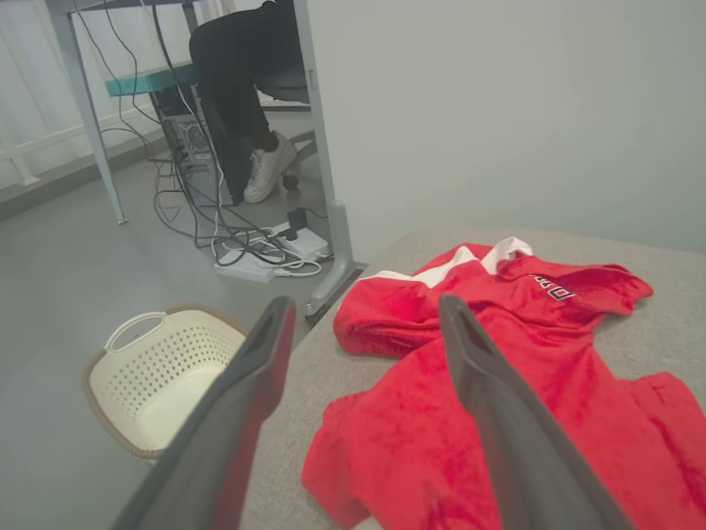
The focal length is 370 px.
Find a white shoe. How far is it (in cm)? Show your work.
Pixel: (265, 166)
Edges: (245, 195), (286, 138)
Size in the image = √((286 − 245)² + (195 − 138)²) = 70 px
Physical size ≈ 29.1 cm
Depth = focal length × physical size ÷ size in the image = 370 × 29.1 ÷ 70 = 153.8 cm
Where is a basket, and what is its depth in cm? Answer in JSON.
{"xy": [159, 361], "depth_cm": 75.5}
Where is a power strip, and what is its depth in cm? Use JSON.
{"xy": [248, 271], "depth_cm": 113.6}
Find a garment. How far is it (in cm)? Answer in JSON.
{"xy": [562, 383], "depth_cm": 22.1}
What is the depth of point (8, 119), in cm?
146.5
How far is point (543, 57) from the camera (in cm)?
53.0
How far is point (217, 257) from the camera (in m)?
1.240
